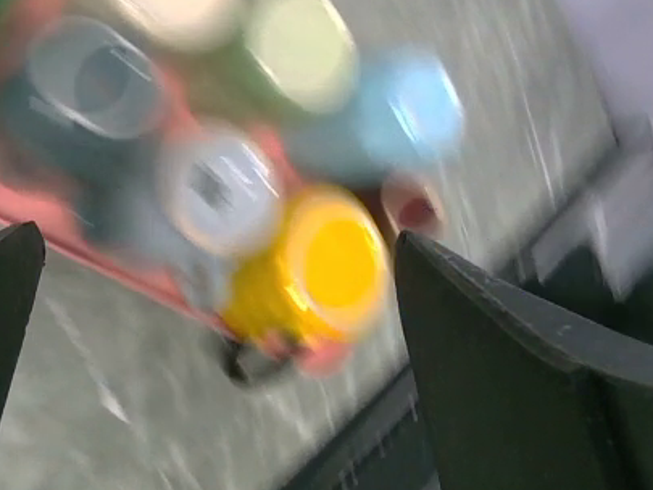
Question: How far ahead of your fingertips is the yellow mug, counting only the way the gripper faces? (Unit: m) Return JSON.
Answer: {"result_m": 0.093}

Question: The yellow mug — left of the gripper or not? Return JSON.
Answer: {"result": false}

